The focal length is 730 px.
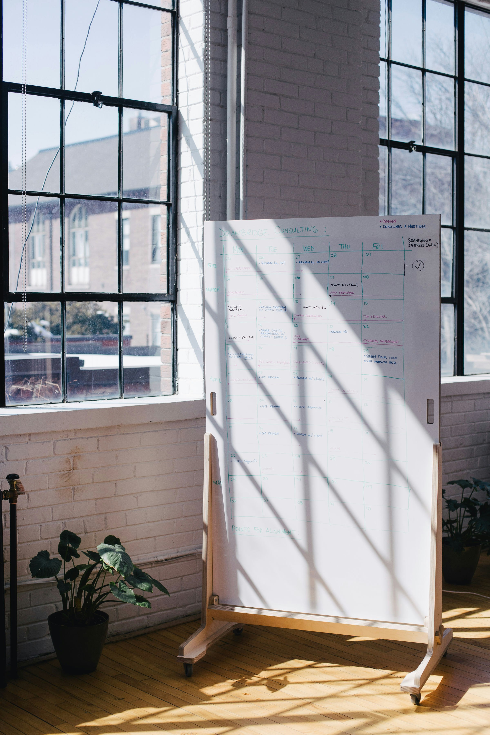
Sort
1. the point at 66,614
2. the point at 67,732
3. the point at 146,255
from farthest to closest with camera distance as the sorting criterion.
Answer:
the point at 146,255
the point at 66,614
the point at 67,732

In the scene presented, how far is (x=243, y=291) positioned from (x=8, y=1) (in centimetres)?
149

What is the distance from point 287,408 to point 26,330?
1.11 meters

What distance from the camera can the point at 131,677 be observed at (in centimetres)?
272

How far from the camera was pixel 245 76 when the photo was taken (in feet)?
10.7

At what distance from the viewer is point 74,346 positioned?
3102mm

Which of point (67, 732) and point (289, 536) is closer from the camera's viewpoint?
point (67, 732)

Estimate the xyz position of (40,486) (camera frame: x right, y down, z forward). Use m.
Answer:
(-0.81, 0.47, 2.87)

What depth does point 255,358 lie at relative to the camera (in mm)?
2865

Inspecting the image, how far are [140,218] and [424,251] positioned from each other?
1328 millimetres

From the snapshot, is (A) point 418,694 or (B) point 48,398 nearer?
(A) point 418,694

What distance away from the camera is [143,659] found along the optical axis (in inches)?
113

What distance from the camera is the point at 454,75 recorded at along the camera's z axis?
446cm

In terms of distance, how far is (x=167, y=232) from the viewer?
339cm

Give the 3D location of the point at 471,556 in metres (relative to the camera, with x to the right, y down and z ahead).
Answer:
(1.17, 0.98, 3.78)

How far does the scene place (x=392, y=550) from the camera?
2.71 m

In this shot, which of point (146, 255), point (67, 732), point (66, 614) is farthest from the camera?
point (146, 255)

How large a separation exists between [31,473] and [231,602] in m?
0.94

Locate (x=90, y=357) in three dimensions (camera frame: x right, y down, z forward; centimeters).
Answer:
(-67, -4, 315)

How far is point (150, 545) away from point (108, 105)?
1927 millimetres

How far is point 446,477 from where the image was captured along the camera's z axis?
430cm

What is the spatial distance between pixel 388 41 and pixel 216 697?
3.53 m

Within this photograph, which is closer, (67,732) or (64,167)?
(67,732)
